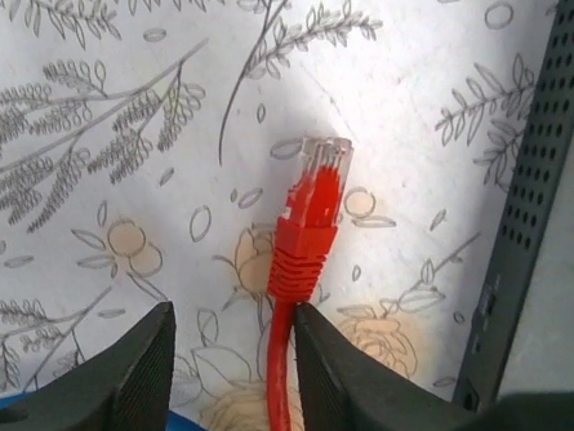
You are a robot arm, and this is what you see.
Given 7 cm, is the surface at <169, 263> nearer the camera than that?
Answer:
No
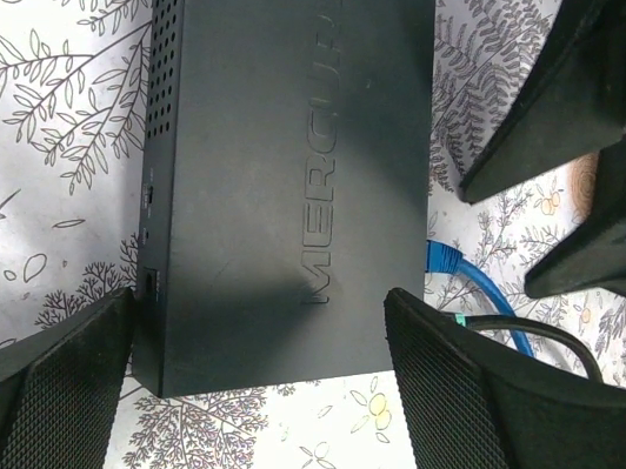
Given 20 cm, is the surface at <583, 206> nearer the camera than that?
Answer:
No
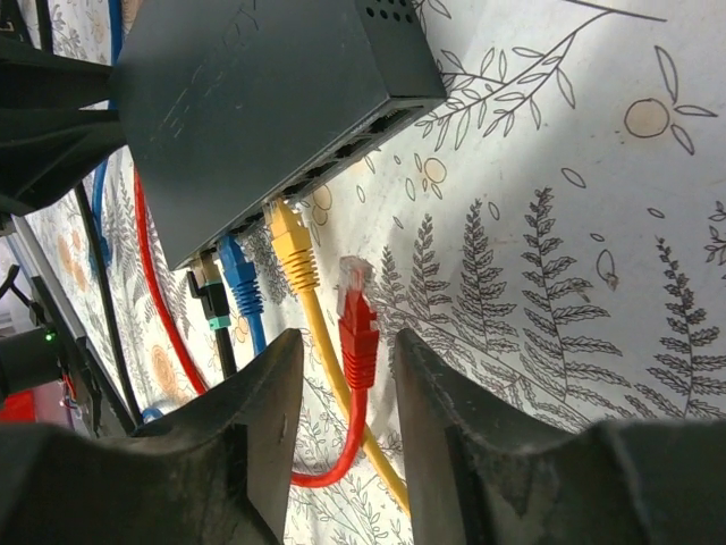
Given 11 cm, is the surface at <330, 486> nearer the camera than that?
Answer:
No
